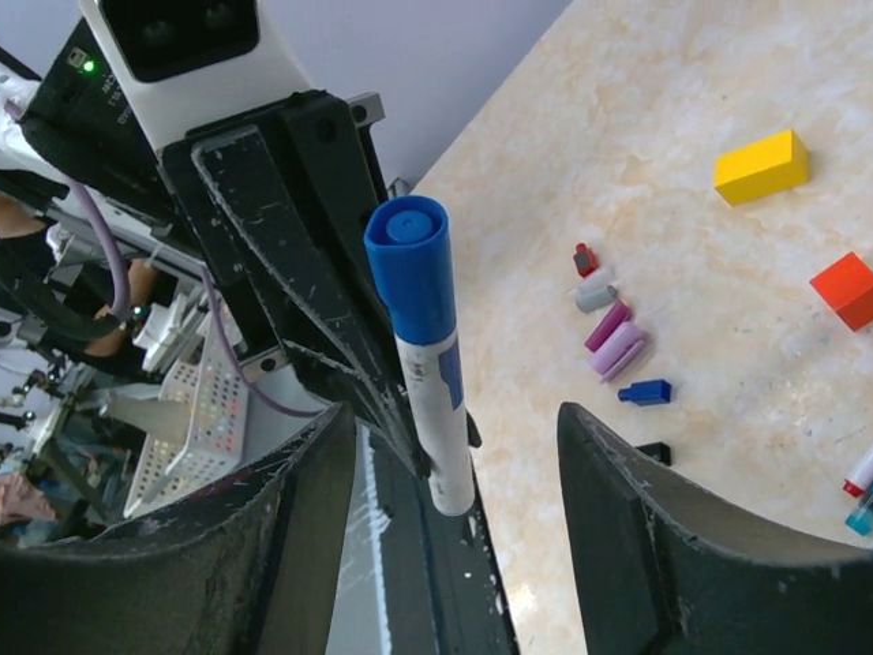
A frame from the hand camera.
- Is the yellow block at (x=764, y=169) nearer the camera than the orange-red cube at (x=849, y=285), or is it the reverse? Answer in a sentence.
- Of the yellow block at (x=764, y=169) and the orange-red cube at (x=849, y=285), nearest the camera position is the orange-red cube.
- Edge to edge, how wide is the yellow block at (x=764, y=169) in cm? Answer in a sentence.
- The real-world width of the yellow block at (x=764, y=169) is close to 3.3 centimetres.
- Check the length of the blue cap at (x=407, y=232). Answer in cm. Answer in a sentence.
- Measured end to end, the blue cap at (x=407, y=232) is approximately 3.2 centimetres.
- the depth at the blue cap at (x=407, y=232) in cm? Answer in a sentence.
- The range from the camera to the blue cap at (x=407, y=232) is 11.2 centimetres.
